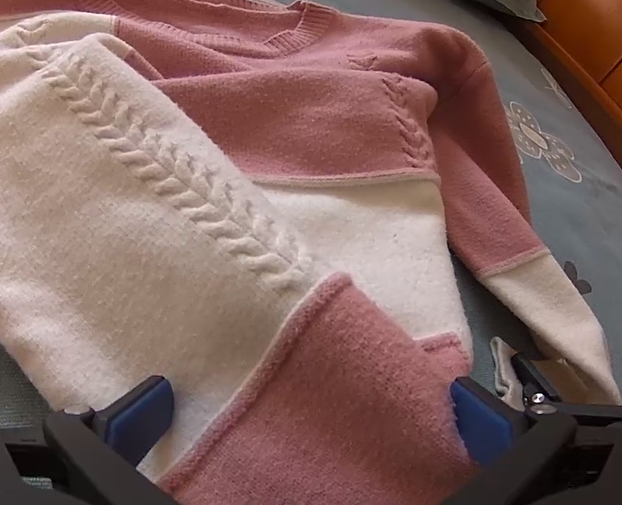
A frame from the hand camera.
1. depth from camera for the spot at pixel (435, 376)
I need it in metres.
0.141 m
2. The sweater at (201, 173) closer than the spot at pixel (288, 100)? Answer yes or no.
Yes
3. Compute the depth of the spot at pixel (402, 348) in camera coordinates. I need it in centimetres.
14.3 cm
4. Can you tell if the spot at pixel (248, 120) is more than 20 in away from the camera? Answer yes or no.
No
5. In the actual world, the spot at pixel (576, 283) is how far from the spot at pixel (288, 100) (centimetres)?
29.0 cm
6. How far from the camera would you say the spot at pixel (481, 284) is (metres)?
0.297 m
